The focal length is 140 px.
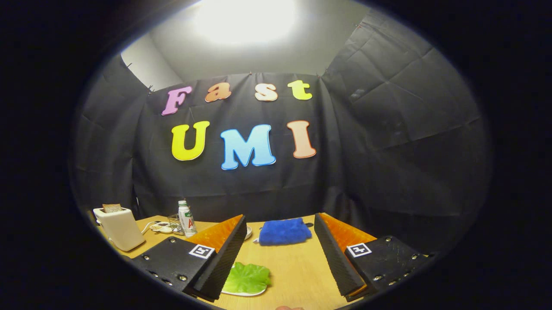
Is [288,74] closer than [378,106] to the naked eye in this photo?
No

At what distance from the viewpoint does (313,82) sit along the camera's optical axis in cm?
63.2

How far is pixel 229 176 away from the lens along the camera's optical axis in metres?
0.569

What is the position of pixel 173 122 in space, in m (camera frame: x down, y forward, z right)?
(-0.217, 0.548, -0.564)

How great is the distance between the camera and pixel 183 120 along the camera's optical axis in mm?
560

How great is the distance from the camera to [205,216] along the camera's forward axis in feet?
1.704

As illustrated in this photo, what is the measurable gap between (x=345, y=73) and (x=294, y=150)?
1.685 feet

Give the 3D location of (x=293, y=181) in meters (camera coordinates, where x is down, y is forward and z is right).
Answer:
(0.122, 0.613, 0.062)

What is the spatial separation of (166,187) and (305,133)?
0.759 meters

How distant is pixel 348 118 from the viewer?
604mm

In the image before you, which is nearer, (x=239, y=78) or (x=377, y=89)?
(x=377, y=89)

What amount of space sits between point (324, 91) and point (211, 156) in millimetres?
660

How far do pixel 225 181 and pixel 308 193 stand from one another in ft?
1.251

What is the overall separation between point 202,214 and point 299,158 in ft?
1.806

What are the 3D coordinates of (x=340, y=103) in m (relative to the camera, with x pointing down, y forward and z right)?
(-0.319, 0.611, 0.309)

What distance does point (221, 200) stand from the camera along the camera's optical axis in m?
0.546

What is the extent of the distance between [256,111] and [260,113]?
0.067ft

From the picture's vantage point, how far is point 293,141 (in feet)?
2.080

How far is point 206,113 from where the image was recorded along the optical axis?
586mm

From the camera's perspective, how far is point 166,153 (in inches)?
20.47
